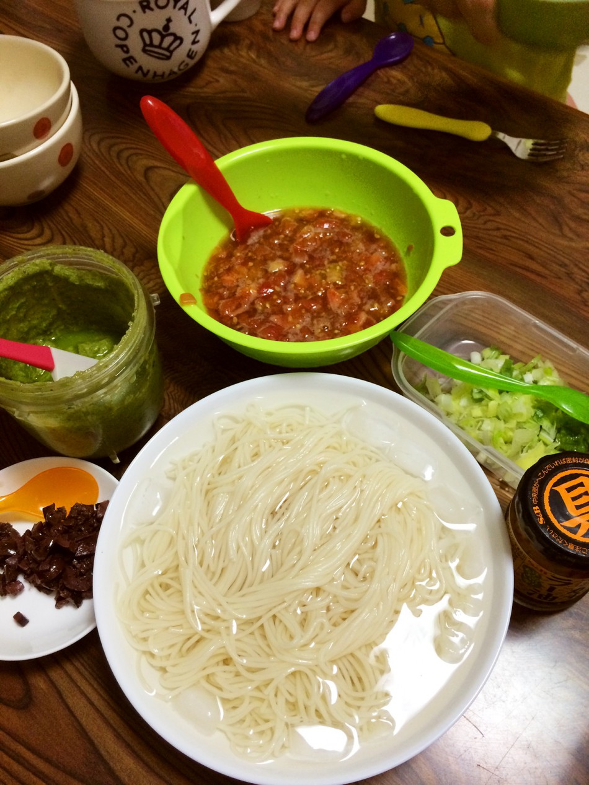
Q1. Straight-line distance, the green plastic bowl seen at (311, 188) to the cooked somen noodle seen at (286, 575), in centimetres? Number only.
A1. 27.3

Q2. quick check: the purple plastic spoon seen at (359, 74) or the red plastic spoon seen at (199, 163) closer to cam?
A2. red plastic spoon

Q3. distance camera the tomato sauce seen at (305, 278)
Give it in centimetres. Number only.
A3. 48.7

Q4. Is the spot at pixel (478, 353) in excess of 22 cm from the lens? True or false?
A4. true

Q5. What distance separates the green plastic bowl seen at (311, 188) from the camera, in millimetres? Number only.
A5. 527

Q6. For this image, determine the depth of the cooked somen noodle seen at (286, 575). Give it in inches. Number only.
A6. 16.1

